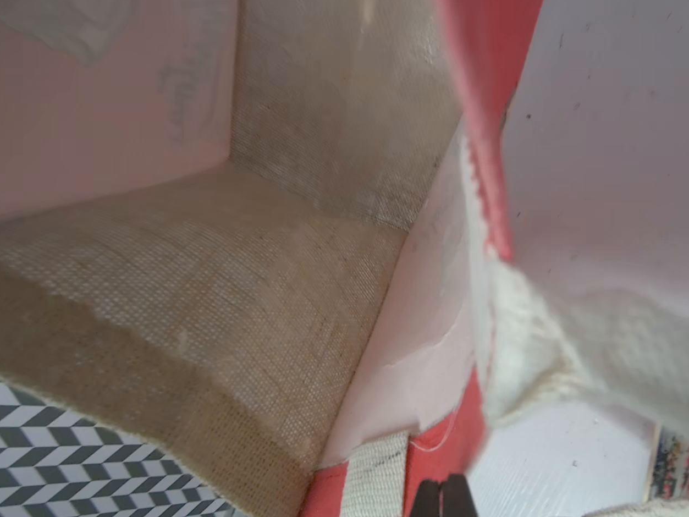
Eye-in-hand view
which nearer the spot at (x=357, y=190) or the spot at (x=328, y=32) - The spot at (x=328, y=32).
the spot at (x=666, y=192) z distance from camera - 200 mm.
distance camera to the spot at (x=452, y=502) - 75 mm.
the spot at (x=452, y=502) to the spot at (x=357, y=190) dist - 222 mm.
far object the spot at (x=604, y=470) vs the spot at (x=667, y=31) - The spot at (x=667, y=31).
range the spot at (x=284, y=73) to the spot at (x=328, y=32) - 36 mm.
